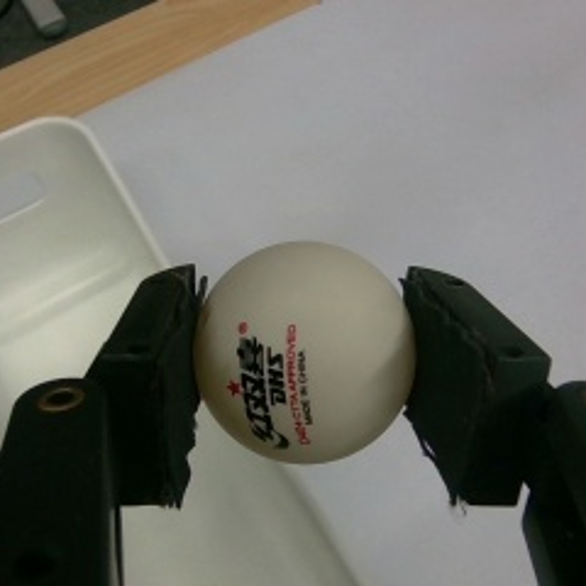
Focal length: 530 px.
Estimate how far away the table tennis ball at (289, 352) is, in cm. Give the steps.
Real size ~ 3.7 cm
Edge pixels: (196, 352), (413, 352)
Size in pixels = 413 - 196 = 217 px
Depth = focal length * real size / size in pixels = 530 * 3.7 / 217 = 9.0 cm
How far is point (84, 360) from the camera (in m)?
0.275
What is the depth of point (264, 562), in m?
0.233
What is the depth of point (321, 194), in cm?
31.8
